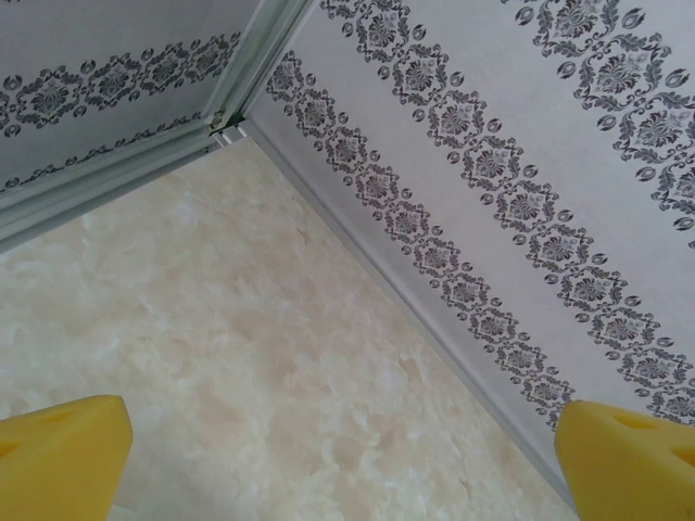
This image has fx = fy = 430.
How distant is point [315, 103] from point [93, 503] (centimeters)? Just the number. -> 50.7
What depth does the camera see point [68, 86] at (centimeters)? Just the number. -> 35.3
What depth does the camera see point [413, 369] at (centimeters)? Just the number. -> 54.9
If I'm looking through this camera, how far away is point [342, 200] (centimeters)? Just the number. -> 58.5
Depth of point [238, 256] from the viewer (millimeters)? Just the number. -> 471
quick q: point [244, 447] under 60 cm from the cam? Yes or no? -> Yes
